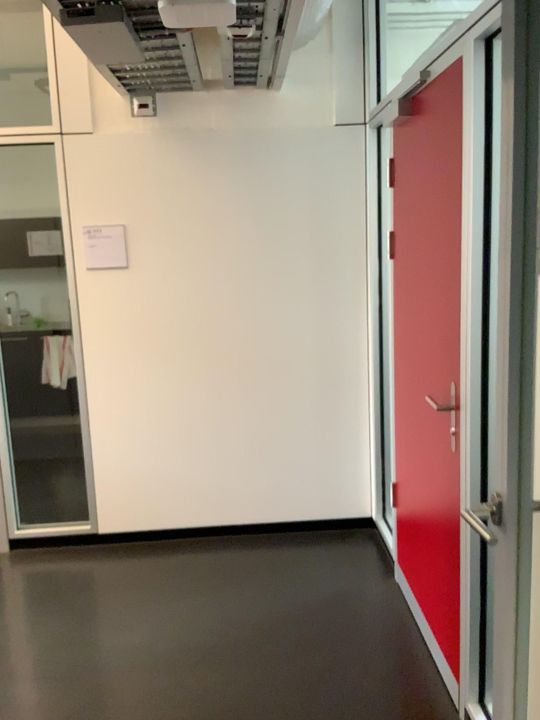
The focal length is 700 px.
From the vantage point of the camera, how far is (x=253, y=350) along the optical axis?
369 centimetres

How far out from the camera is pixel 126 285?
142 inches

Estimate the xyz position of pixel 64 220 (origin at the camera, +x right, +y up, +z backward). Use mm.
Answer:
(-1047, 711, -3563)

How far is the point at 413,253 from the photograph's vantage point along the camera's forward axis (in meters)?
2.60

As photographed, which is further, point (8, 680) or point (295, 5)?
point (8, 680)

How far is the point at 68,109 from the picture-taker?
3.44m

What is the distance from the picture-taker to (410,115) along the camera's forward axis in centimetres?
246

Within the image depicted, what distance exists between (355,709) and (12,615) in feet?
5.22

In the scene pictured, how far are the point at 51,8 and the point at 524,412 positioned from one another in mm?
1740

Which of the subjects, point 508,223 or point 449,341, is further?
point 449,341

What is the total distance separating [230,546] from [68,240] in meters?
1.82

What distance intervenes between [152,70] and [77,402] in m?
1.78

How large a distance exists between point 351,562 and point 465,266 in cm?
192

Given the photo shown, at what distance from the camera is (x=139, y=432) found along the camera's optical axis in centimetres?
373

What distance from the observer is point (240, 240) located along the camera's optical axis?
3.59 meters

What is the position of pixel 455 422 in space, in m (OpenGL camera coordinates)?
(0.63, -0.21, -2.37)

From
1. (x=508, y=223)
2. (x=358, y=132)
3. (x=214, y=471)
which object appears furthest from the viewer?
(x=214, y=471)

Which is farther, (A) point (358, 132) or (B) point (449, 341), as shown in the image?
(A) point (358, 132)

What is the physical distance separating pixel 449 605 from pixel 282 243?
75.9 inches

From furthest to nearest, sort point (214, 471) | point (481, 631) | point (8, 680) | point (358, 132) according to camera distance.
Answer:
point (214, 471), point (358, 132), point (8, 680), point (481, 631)

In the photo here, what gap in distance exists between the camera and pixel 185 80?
284 centimetres

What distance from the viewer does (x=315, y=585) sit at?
328 centimetres

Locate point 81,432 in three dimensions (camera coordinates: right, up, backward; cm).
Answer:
(-100, -38, -371)
